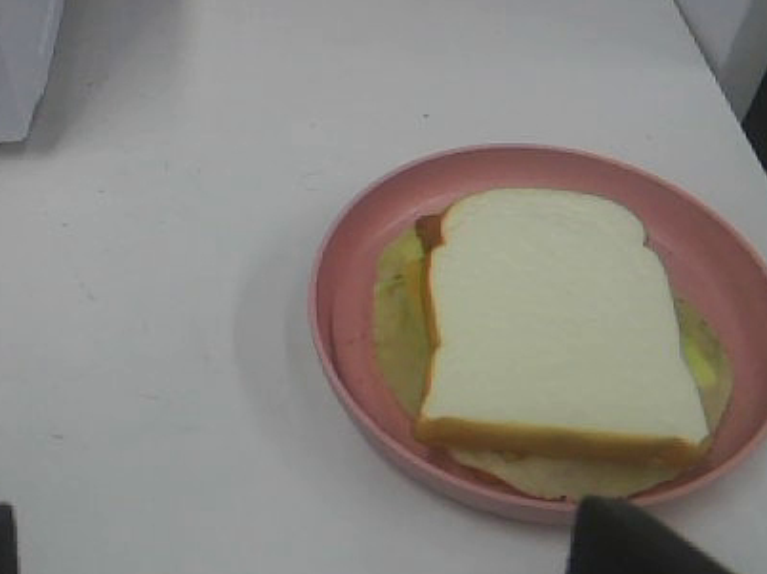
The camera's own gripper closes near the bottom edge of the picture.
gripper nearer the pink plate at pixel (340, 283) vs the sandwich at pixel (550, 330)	The sandwich
